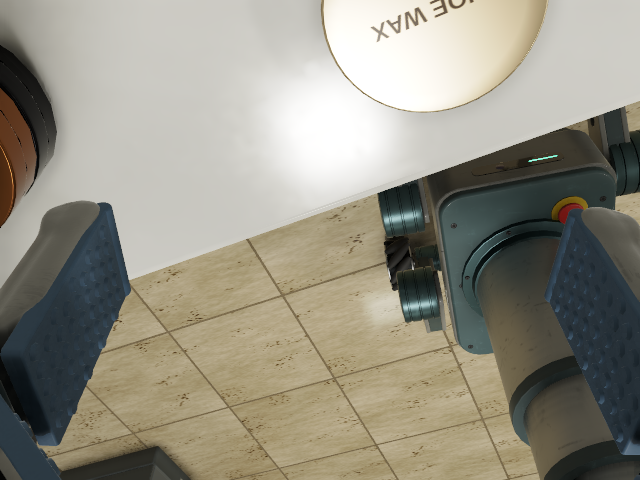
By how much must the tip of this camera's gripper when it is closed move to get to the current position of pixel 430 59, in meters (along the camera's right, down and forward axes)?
(0.035, -0.065, 0.077)

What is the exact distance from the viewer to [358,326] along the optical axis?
1504 millimetres

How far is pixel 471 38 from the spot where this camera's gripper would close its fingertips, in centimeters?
11.3

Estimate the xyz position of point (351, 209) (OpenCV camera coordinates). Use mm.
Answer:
(67, -65, 1297)

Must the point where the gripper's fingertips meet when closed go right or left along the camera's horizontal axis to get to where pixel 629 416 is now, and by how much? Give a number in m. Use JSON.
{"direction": "right", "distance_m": 0.049}

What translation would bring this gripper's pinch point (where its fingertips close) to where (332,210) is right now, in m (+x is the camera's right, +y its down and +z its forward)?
(0.023, -0.065, 1.163)

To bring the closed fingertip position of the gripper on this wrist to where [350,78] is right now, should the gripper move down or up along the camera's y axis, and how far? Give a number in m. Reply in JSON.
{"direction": "up", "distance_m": 0.060}

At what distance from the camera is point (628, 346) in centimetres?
10.5

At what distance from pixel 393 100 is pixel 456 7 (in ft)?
0.125

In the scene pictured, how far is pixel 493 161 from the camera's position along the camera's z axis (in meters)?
0.846

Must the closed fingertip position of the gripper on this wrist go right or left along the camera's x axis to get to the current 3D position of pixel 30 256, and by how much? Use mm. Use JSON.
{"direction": "left", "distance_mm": 58}

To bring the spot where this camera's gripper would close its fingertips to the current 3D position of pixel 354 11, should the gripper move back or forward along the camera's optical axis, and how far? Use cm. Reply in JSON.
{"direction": "forward", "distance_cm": 6.8}

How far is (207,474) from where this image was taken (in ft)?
6.229

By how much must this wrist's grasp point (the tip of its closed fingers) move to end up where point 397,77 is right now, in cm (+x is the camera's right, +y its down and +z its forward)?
(2.4, -6.0, 8.2)

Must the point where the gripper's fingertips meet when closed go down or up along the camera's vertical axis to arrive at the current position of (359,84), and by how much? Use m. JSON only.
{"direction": "up", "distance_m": 0.058}

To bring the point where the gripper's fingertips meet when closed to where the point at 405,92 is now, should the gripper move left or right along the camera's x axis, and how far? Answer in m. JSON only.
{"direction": "right", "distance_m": 0.027}

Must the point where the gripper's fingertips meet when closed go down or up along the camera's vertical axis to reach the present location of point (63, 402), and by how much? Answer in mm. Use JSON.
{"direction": "down", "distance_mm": 27}

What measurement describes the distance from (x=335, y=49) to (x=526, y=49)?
0.218ft

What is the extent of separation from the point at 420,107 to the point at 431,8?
3.6cm

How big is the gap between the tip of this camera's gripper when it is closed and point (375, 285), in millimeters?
1298
